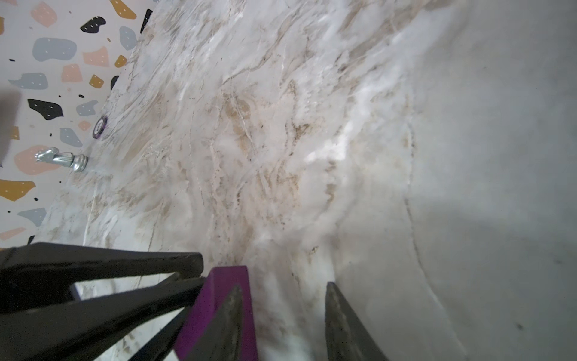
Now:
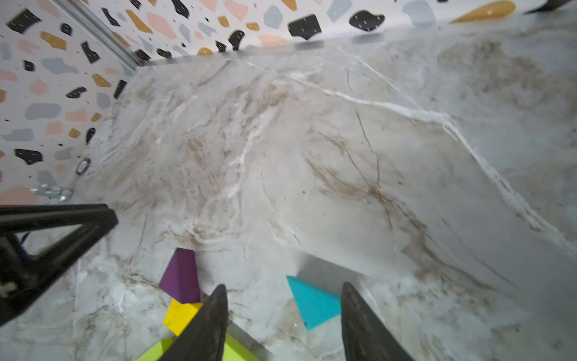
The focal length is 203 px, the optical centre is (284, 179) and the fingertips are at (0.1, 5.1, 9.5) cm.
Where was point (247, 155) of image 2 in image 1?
[355, 142]
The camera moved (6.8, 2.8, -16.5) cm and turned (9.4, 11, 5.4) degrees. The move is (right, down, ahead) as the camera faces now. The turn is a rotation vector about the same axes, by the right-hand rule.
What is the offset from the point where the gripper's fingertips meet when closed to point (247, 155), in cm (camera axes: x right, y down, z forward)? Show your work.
Match in image 1: (355, 142)
Lens distortion: small
Corrected for the turn = (355, 142) rotated by (-9.4, -11, -5.4) degrees = (311, 172)
Parallax in x = 311 − 247 = 64 px
Pixels from centre = 311 − 284 = 27 px
Depth = (focal length × move right − pixels from centre × move ahead) ÷ parallax = (203 × 6.8 − 27 × (-16.5)) ÷ 64 = (1380.4 − (-445.5)) ÷ 64 = 1825.9 ÷ 64 = 28.5 cm
Right of the camera ≈ -5.2 cm
Down from the camera ≈ -3.1 cm
From the fingertips = (right, down, depth) − fingertips = (-5.2, -3.1, 28.5) − (0.1, 5.1, 9.5) = (-5.3, -8.2, 19.0) cm
Between the fingers? no
